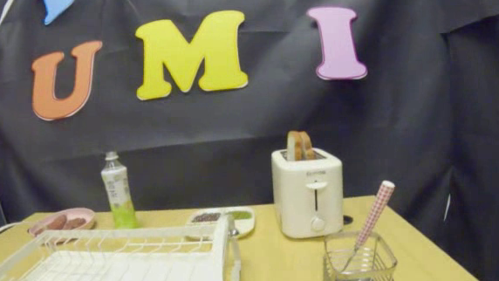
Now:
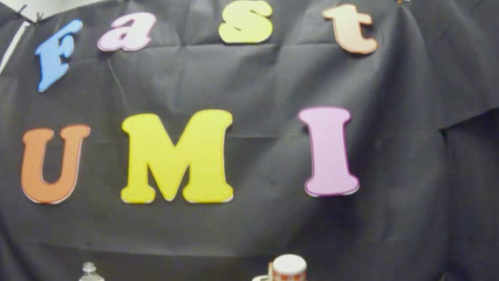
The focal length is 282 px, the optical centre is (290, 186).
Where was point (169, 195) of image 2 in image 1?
[185, 87]
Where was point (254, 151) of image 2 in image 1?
[266, 43]
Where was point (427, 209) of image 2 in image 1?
[431, 102]
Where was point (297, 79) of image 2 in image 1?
out of view
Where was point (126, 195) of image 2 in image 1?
[142, 93]
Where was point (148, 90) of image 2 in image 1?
[160, 2]
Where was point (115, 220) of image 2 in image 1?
[131, 119]
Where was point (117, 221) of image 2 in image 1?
[133, 120]
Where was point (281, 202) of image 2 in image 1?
[294, 84]
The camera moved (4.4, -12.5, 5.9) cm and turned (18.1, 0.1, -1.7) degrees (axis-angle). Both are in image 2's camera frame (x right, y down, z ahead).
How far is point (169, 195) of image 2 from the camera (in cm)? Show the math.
Same point in image 1: (185, 87)
Lens distortion: too large to triangulate
Depth by eye ~ 76.4 cm
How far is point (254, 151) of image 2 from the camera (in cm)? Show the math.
Same point in image 1: (266, 43)
Lens distortion: too large to triangulate
Depth by eye ~ 82.4 cm
